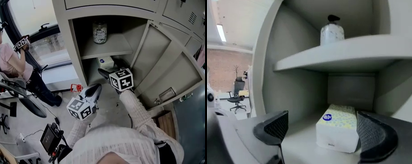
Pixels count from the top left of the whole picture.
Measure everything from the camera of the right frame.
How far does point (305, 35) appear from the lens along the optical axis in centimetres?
25.6

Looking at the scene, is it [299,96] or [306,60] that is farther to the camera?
[299,96]

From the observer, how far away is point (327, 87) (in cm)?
46.7

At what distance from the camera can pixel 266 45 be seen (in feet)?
0.45

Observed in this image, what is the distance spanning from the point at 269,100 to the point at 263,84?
0.161ft

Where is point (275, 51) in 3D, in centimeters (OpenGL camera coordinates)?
(-10.1, 8.6, -18.3)

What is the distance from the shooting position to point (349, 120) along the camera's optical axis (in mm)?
131

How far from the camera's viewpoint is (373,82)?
26.5 cm

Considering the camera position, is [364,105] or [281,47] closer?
[281,47]

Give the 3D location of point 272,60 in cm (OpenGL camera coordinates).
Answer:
(-10.6, 5.9, -18.0)

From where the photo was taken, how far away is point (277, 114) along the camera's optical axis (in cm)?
7.6

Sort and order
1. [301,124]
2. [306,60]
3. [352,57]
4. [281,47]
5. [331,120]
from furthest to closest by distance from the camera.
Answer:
1. [301,124]
2. [281,47]
3. [331,120]
4. [306,60]
5. [352,57]

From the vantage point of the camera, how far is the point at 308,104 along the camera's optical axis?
317 mm

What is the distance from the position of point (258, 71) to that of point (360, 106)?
47.6cm

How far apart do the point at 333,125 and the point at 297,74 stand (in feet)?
0.66

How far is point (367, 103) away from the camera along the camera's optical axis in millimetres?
288

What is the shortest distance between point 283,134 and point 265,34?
19.6cm
